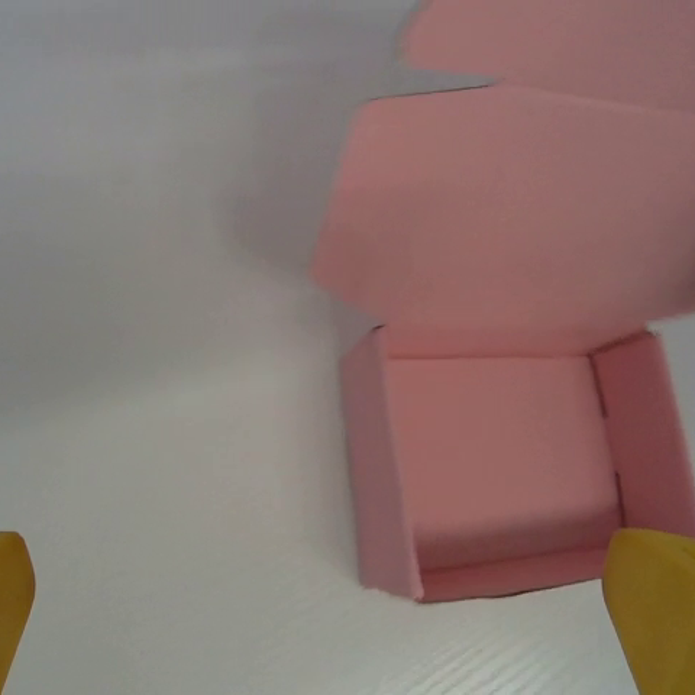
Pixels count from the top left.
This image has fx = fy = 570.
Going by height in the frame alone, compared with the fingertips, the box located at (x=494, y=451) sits higher.
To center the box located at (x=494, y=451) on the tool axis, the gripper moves 84 millimeters to the right and 96 millimeters down.
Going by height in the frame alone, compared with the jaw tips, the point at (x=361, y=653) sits lower.
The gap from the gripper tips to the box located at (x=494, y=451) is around 205 millimeters.
